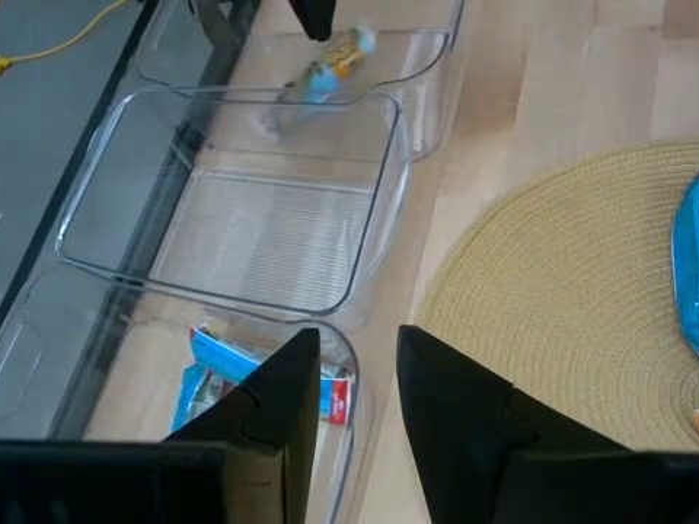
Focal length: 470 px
<question>Specify the displacement of the fingertips to the blue bar seen at <222, 357>, resolved along the gripper's left-right, up-down and forward-back axes.</question>
<answer>Left 2.7 inches, down 4.9 inches, forward 8.1 inches</answer>
